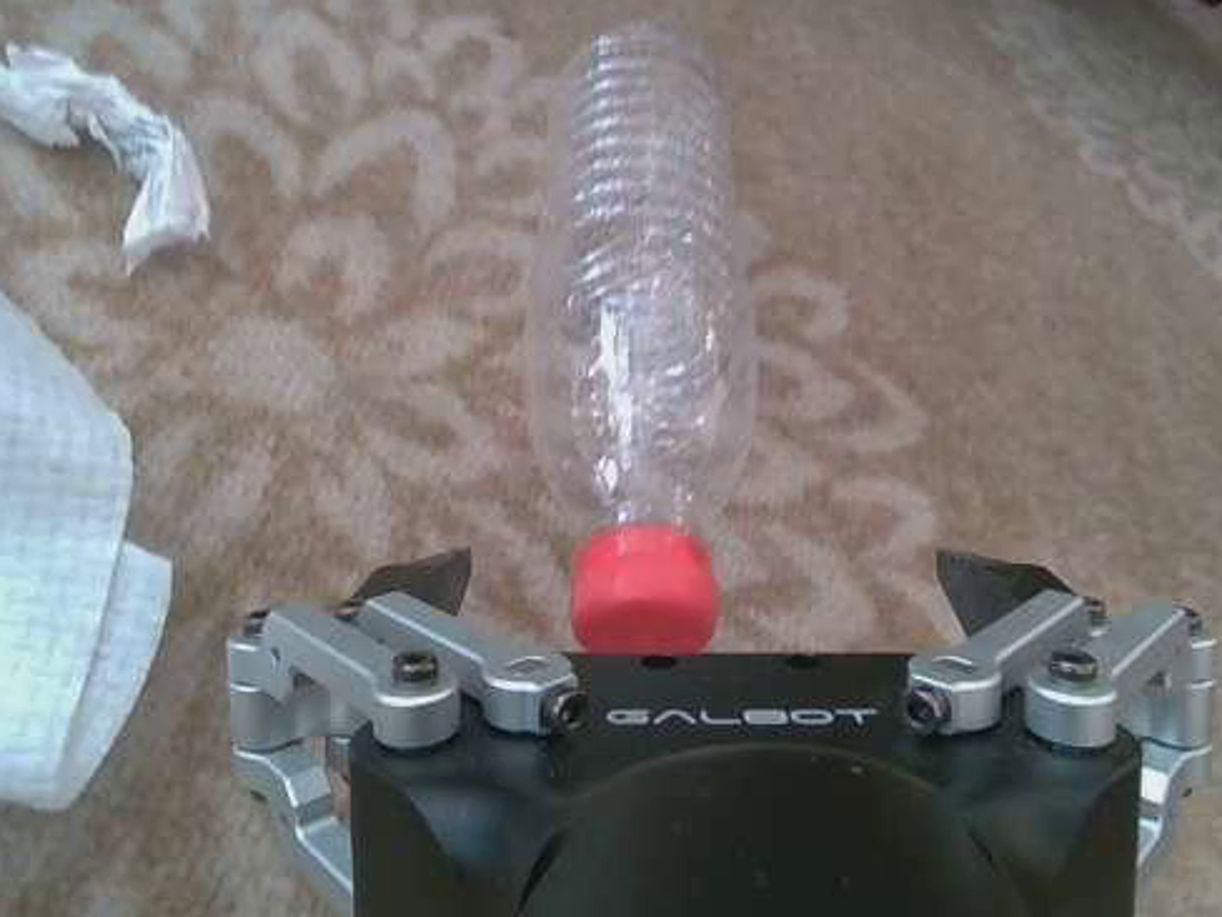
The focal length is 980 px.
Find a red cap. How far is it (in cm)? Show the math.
Location: (644, 587)
Endpoints: (572, 588), (717, 588)
Size in the image = 717 - 572 = 145 px
Actual size ≈ 3.1 cm
Depth = focal length * actual size / size in the image = 980 * 3.1 / 145 = 21.0 cm
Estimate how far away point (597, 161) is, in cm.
29.1
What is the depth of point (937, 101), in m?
0.591
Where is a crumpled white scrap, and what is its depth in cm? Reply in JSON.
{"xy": [98, 129], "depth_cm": 26.2}
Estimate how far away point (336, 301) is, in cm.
27.5
